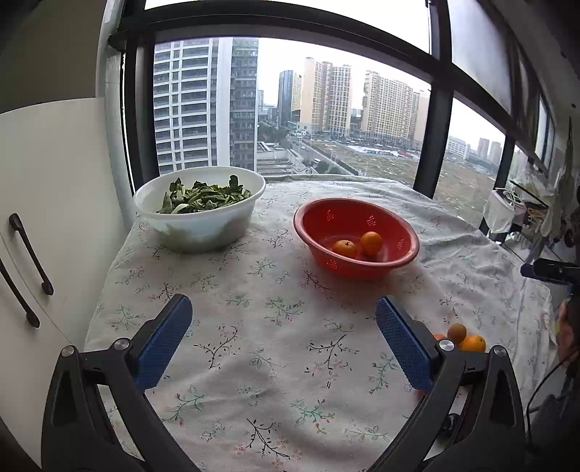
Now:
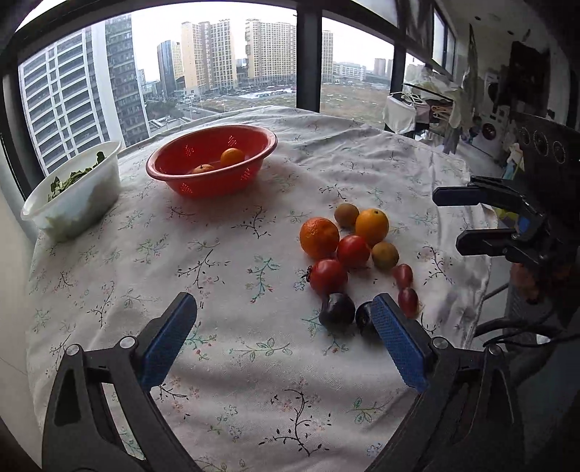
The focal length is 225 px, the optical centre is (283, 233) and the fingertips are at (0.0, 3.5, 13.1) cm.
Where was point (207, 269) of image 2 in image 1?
[339, 352]
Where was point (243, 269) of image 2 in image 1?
[369, 361]
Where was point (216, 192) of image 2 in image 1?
[356, 278]
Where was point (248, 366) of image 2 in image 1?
[356, 445]
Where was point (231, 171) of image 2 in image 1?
[381, 267]
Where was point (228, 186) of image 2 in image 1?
[371, 276]
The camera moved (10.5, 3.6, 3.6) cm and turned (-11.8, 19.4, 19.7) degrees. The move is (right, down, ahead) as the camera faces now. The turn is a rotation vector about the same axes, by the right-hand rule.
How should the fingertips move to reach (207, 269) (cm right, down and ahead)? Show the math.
Match in image 1: (339, 352)
Lens distortion: too large to triangulate
Depth ≈ 24.7 cm
Right of the camera ≈ -8.7 cm
Down from the camera ≈ 4.1 cm
Offset = (right, down, depth) - fingertips = (-8.7, 4.1, 24.7) - (0.0, 3.5, 13.1) = (-8.7, 0.6, 11.6) cm
If I closed now, would that point be between the fingertips? no
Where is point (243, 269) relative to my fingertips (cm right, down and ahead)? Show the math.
Match in image 1: (369, 361)
Lens distortion: too large to triangulate
Depth ≈ 25.0 cm
Right of the camera = (x - centre x) · depth / focal length = (243 - 283) · 25.0 / 225 = -4.4 cm
Down from the camera = (y - centre y) · depth / focal length = (269 - 233) · 25.0 / 225 = 4.0 cm
Offset = (right, down, depth) - fingertips = (-4.4, 4.0, 25.0) - (0.0, 3.5, 13.1) = (-4.4, 0.5, 11.9) cm
If I closed now, would that point be between the fingertips? no
